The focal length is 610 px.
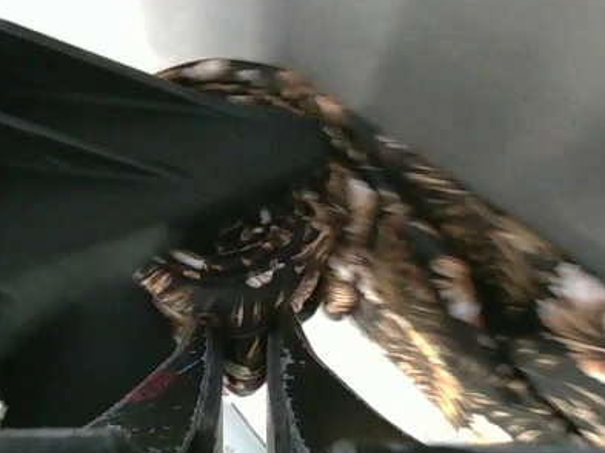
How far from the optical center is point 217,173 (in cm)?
12.1

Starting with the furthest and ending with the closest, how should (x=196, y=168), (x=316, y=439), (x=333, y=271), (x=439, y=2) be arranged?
(x=333, y=271), (x=196, y=168), (x=439, y=2), (x=316, y=439)

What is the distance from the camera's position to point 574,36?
0.082 meters

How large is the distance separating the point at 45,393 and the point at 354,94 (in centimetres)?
10.7

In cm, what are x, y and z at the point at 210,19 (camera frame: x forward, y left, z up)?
(15.4, 2.4, 5.3)

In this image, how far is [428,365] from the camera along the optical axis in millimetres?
140

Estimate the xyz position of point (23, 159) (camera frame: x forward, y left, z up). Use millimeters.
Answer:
(116, 55, 13)

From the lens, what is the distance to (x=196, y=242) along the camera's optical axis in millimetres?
132

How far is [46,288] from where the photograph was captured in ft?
0.352

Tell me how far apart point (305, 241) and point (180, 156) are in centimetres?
3.4

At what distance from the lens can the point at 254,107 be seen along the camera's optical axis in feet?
0.432

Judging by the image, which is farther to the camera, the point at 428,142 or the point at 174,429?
the point at 428,142

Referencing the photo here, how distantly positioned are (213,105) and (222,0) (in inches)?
1.29

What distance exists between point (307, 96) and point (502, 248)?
0.054 m

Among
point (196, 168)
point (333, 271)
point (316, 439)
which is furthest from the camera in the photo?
point (333, 271)

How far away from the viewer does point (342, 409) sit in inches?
3.31

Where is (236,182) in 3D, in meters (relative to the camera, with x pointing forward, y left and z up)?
(0.121, 0.013, 0.009)

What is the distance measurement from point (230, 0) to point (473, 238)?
0.080 meters

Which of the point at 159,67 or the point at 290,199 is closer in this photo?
the point at 290,199

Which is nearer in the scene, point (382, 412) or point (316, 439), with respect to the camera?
point (316, 439)

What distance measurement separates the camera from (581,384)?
10.5 centimetres

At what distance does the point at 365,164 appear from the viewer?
0.128m

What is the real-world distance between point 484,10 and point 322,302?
0.304 feet
